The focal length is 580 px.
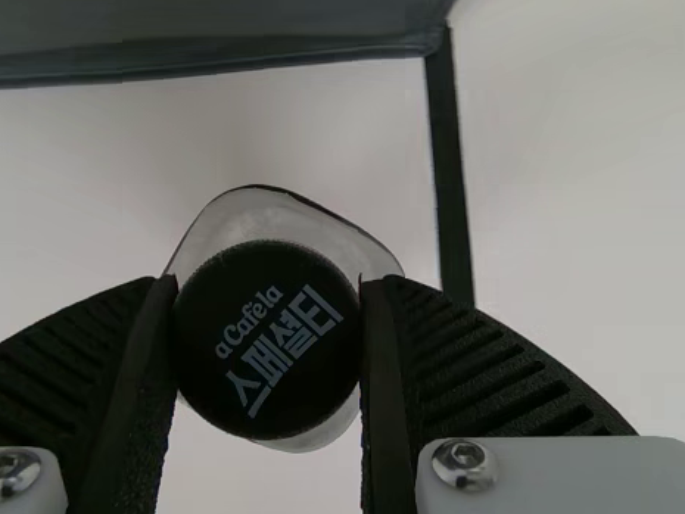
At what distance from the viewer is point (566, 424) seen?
79 mm

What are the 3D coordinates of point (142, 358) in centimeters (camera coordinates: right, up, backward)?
(-3.1, -1.6, -8.9)

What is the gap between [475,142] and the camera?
35.0cm

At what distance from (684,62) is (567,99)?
3.10 inches

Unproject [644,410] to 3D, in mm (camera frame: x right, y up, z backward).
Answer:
(173, -88, -340)

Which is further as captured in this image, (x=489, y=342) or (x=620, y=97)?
(x=620, y=97)

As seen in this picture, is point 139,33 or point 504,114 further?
point 504,114

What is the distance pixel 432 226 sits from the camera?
34.3 centimetres

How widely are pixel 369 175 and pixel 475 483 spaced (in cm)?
29.1

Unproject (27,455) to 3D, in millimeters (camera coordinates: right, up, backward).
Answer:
(-35, -22, -62)

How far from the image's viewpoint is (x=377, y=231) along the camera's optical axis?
0.340 meters

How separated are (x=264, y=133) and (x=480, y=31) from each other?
14.8 centimetres

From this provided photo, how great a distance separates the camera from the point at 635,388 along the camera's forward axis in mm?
341

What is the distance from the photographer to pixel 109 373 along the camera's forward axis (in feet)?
0.278

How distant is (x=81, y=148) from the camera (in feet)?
1.096

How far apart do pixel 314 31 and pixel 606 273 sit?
0.716ft

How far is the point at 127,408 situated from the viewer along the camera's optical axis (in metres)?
0.079

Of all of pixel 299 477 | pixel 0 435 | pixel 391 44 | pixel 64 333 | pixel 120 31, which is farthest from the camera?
pixel 391 44

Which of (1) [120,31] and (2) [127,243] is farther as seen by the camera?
(2) [127,243]

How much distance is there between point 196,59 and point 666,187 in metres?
0.289

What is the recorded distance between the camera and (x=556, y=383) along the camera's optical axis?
0.277 ft

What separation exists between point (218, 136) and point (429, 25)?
5.42 inches

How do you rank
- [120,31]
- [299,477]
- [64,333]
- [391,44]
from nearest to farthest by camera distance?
[64,333] → [120,31] → [299,477] → [391,44]
